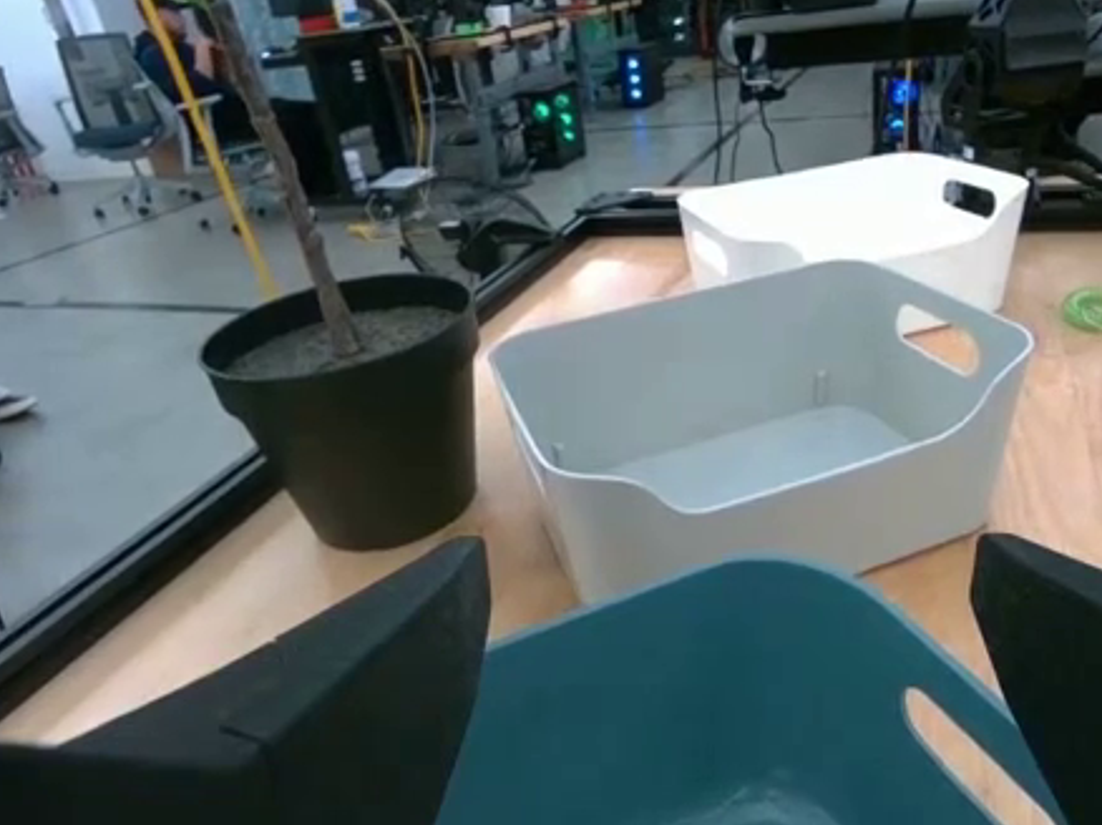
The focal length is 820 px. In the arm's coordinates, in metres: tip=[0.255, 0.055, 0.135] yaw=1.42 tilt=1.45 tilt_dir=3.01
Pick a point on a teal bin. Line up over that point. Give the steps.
Teal bin: at (768, 713)
Going straight down, the gripper lands: below the picture
Gap right in the picture ≈ 0.011 m
Gap up in the picture ≈ 0.079 m
Picture right, in the arm's axes = (cos(yaw), sin(yaw)) = (cos(1.42), sin(1.42)) = (0.150, 0.989)
Picture up, in the arm's axes = (-sin(yaw), cos(yaw)) = (-0.989, 0.150)
Move = gap right * picture right + gap up * picture up = 0.011 * (0.150, 0.989) + 0.079 * (-0.989, 0.150) = (-0.076, 0.023) m
Target = tip + move = (0.255, 0.055) + (-0.076, 0.023) = (0.179, 0.078) m
Length of the move = sqrt((-0.076)^2 + 0.023^2) = 0.079 m
Already lined up (within 0.02 m)? 0.079 >= 0.02, so no
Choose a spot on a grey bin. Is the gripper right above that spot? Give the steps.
Grey bin: at (756, 438)
Going straight down, the gripper lands: below the picture
Gap right in the picture ≈ 0.029 m
Gap up in the picture ≈ 0.285 m
Picture right, in the arm's axes = (cos(yaw), sin(yaw)) = (cos(1.42), sin(1.42)) = (0.150, 0.989)
Picture up, in the arm's axes = (-sin(yaw), cos(yaw)) = (-0.989, 0.150)
Move = gap right * picture right + gap up * picture up = 0.029 * (0.150, 0.989) + 0.285 * (-0.989, 0.150) = (-0.278, 0.071) m
Target = tip + move = (0.255, 0.055) + (-0.278, 0.071) = (-0.023, 0.126) m
Length of the move = sqrt((-0.278)^2 + 0.071^2) = 0.287 m
Lined up (within 0.02 m)? 0.287 >= 0.02, so no
